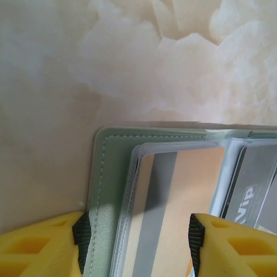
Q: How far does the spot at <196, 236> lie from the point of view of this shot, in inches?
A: About 3.3 inches from the camera.
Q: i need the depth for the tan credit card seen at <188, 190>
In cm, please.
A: About 11.1 centimetres from the camera.
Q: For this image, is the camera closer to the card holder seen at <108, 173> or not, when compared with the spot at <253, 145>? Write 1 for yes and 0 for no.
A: 1
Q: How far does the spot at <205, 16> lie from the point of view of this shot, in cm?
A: About 9.7 centimetres from the camera.
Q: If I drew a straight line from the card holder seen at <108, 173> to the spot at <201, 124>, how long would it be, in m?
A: I get 0.057 metres.
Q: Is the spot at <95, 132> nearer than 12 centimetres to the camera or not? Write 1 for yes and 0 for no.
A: 1
